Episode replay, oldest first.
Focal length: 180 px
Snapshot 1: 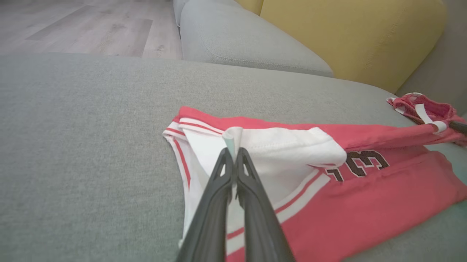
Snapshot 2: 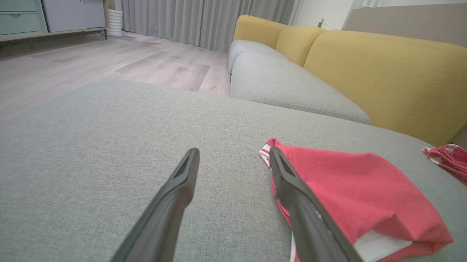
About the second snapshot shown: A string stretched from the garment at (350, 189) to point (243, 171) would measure 5.3 in.
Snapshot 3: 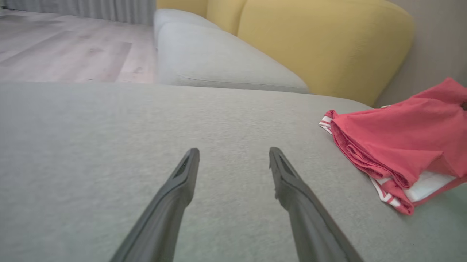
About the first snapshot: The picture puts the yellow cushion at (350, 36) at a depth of 27.7 in.
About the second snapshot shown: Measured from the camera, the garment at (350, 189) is 8.4 in away.
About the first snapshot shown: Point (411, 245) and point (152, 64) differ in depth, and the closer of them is point (411, 245).
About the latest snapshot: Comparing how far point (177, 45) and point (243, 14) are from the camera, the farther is point (243, 14).
